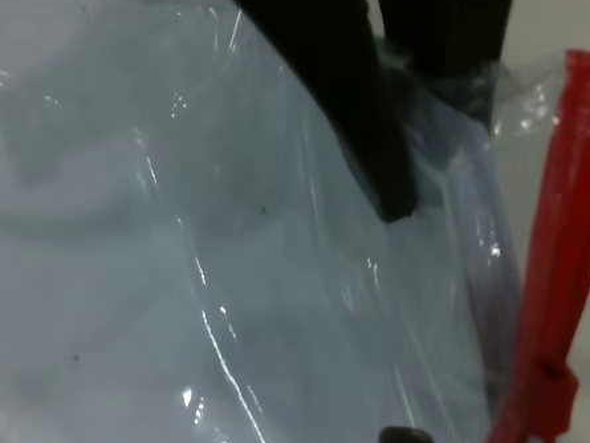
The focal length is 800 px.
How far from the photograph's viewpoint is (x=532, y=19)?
0.260 meters

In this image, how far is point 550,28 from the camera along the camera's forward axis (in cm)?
26.0

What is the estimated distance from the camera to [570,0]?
0.262m

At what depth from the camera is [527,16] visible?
0.260 metres
